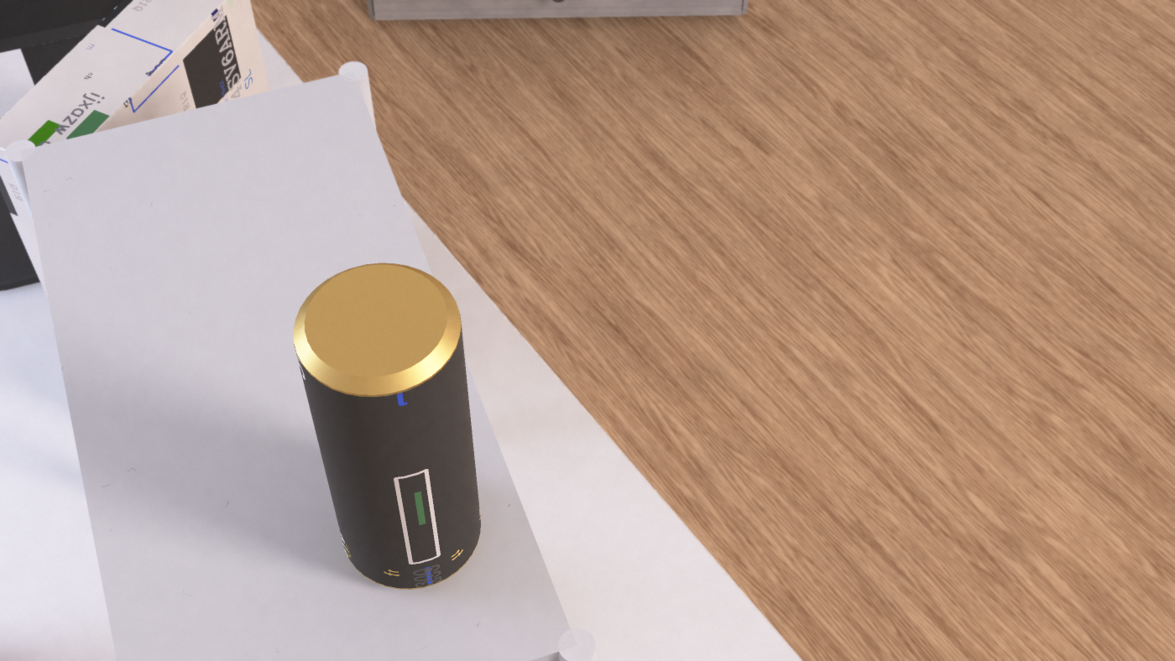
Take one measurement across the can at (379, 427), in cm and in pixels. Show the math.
Real size: about 5.1 cm
Opposite edges: (316, 434), (470, 418)
Size in the image = sqrt((470 - 316)^2 + (434 - 418)^2) = 155 px
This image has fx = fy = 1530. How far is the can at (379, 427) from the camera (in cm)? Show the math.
Depth = focal length * real size / size in the image = 1530 * 5.1 / 155 = 50.3 cm
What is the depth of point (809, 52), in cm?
215.1
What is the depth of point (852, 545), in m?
1.669
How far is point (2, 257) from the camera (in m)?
1.091
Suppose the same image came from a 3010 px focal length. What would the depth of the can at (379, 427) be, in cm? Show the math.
Depth = focal length * real size / size in the image = 3010 * 5.1 / 155 = 99.0 cm
